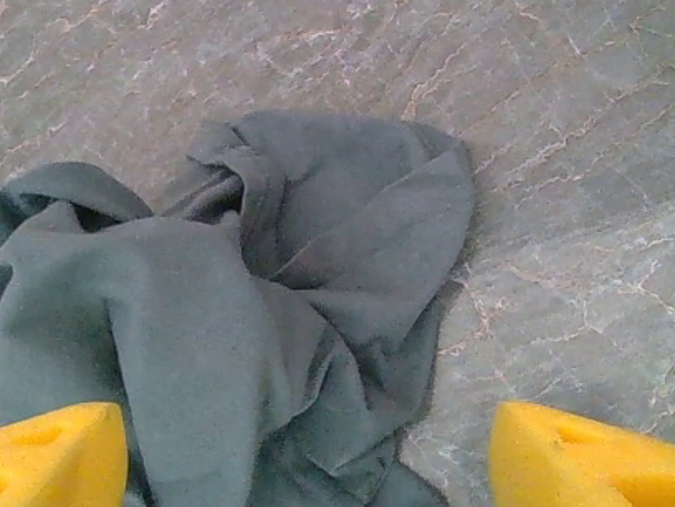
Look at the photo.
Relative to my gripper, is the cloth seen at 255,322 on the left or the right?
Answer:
left
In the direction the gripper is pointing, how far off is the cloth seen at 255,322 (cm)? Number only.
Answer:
10.9
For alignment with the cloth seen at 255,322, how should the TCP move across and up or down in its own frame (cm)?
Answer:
1.7 to the left and 6.4 down
